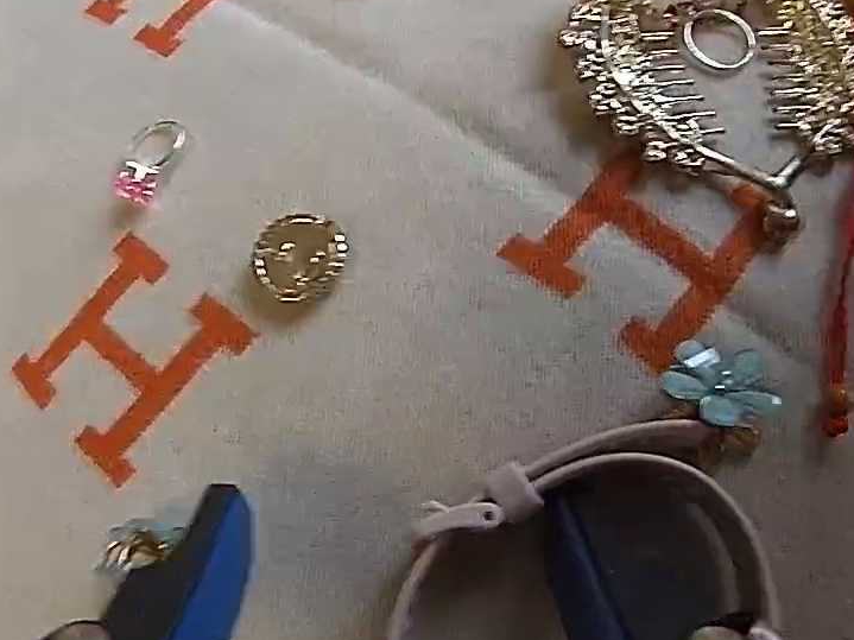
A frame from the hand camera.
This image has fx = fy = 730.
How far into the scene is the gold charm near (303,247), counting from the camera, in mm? The camera is 152 millimeters from the gold charm near (303,247).
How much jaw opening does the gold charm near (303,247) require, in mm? About 20 millimeters, judging by the image.
